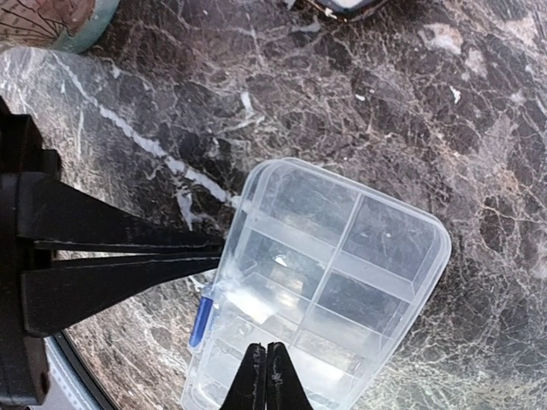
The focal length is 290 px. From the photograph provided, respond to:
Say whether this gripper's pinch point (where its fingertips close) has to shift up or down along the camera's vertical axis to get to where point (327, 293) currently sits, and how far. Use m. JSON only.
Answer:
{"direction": "up", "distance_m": 0.018}

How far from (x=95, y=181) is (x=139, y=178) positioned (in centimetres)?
4.4

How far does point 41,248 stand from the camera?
0.07 metres

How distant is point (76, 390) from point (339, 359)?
288 millimetres

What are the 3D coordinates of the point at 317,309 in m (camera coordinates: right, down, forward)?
(0.021, 0.041, 0.110)

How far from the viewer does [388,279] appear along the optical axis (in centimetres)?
9.9

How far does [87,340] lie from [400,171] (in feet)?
0.83

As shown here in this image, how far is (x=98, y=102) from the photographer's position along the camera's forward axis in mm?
155

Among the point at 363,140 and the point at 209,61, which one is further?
the point at 209,61

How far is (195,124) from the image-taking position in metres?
0.13

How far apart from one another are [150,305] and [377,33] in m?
0.17

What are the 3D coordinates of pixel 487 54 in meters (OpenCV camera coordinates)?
(0.080, -0.055, 0.075)

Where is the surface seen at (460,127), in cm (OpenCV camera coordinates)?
(6.8, -2.7, 8.4)

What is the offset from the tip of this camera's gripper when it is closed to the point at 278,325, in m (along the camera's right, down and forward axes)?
(0.005, -0.001, 0.024)

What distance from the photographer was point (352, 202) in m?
0.10

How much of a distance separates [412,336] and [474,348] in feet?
0.09

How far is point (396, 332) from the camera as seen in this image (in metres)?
0.10

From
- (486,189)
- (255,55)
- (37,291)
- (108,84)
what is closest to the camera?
(37,291)

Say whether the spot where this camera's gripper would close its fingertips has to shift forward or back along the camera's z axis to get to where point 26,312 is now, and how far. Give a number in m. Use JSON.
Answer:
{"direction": "back", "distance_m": 0.036}

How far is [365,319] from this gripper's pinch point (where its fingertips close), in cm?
4.0

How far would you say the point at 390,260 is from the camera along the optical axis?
9.8 cm

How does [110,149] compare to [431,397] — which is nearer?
[431,397]

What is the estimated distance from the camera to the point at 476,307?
0.283 ft

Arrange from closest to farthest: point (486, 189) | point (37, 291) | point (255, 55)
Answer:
point (37, 291)
point (486, 189)
point (255, 55)

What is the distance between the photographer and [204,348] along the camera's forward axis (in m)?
0.14

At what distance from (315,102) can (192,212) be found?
7.3 cm

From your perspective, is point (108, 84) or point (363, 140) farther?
point (108, 84)
